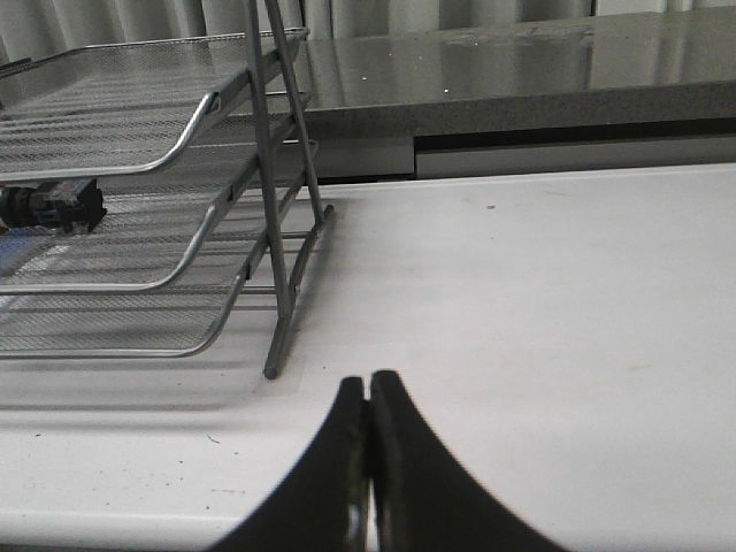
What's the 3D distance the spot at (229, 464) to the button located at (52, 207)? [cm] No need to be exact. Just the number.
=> 21
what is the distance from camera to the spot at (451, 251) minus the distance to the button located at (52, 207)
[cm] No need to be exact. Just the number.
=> 15
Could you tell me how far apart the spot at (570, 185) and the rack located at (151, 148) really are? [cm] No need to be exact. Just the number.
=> 47
